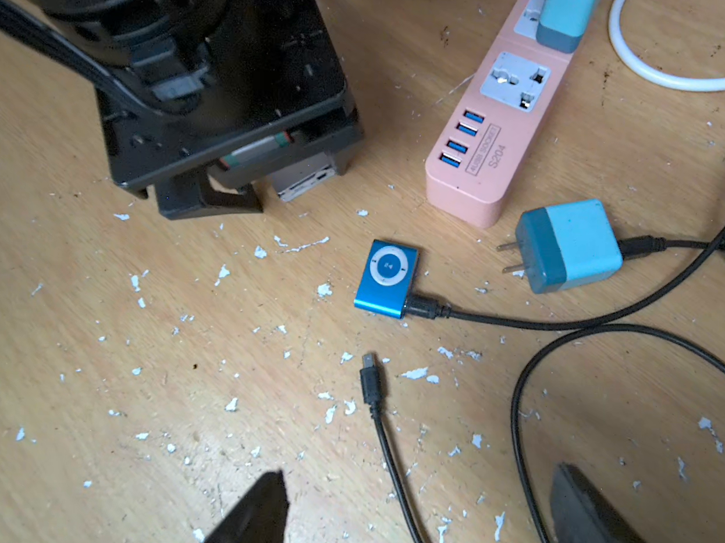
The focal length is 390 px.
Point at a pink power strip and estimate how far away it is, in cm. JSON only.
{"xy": [473, 163], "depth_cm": 22.3}
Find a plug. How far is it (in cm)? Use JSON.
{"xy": [566, 243], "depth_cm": 20.7}
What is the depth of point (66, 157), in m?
0.290
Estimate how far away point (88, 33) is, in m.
0.109
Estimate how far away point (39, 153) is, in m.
0.294
